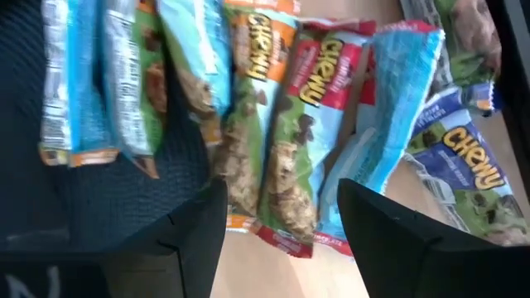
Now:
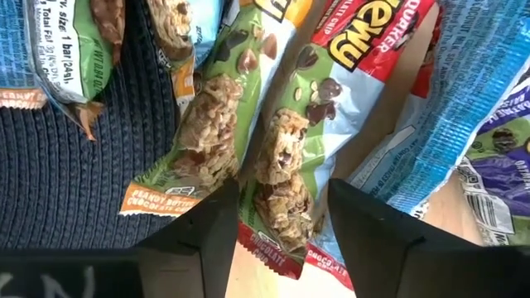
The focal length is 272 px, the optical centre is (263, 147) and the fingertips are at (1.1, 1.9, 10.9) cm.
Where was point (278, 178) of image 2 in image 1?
[283, 188]
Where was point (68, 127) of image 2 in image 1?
[134, 173]
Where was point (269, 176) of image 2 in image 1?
[276, 187]
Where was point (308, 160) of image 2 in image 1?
[301, 171]
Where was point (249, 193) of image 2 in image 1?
[266, 202]
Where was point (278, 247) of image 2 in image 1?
[293, 237]
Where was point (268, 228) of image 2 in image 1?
[284, 225]
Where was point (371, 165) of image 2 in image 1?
[351, 159]
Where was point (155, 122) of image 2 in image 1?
[190, 161]
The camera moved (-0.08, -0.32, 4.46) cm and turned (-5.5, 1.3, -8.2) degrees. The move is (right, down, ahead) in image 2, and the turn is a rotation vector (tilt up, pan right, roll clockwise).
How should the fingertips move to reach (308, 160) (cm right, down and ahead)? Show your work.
Match in image 1: (301, 171)
Lens distortion: small
With the camera's turn undone = (301, 171) rotated by (5.5, -1.3, 8.2) degrees = (293, 150)
Shift in x = 293 - 308 = -15 px
Pixels from centre = 293 - 263 = 30 px
Depth = (focal length * move right - pixels from centre * move ahead) / shift = (272 * (-0.08) - 30 * 4.46) / (-15) = (-21.76 - 133.8) / (-15) = -155.56 / (-15) = 10.4 cm
Right of the camera = (x - centre x) * depth / focal length = (308 - 263) * 10.4 / 272 = 1.7 cm
Down from the camera = (y - centre y) * depth / focal length = (160 - 147) * 10.4 / 272 = 0.5 cm
Offset = (right, down, depth) - fingertips = (1.7, 0.5, 10.4) - (1.1, 1.9, 10.9) = (0.6, -1.4, -0.5) cm
Would closing now pinch that exact spot? maybe
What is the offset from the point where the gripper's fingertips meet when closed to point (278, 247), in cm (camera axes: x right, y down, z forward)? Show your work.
Match in image 1: (293, 237)
Lens distortion: small
With the camera's turn undone = (293, 237) rotated by (5.5, -1.3, 8.2) degrees = (275, 212)
Shift in y = 212 - 247 = -35 px
Pixels from centre = 212 - 147 = 65 px
Depth = (focal length * move down - pixels from centre * move ahead) / shift = (272 * (-0.32) - 65 * 4.46) / (-35) = (-87.04 - 289.9) / (-35) = -376.94 / (-35) = 10.8 cm
Right of the camera = (x - centre x) * depth / focal length = (278 - 263) * 10.8 / 272 = 0.6 cm
Down from the camera = (y - centre y) * depth / focal length = (247 - 147) * 10.8 / 272 = 4.0 cm
Offset = (right, down, depth) - fingertips = (0.6, 4.0, 10.8) - (1.1, 1.9, 10.9) = (-0.5, 2.1, -0.1) cm
Would closing now pinch that exact spot? no
